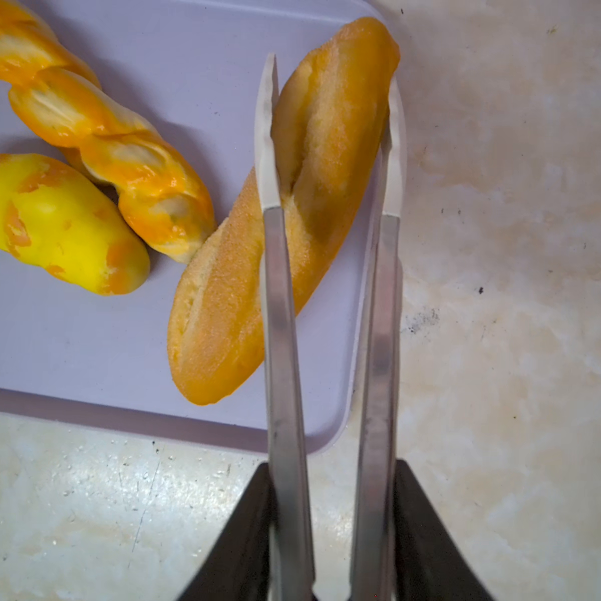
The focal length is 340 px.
To close the gap between the baguette at [332, 105] and the yellow twisted loaf at [108, 140] by moving only the yellow twisted loaf at [108, 140], which way should the arm slide it in the image, left or right?
right

In the horizontal range covered by the baguette at [332, 105] and the yellow twisted loaf at [108, 140], is the baguette at [332, 105] at the left or right end?
right

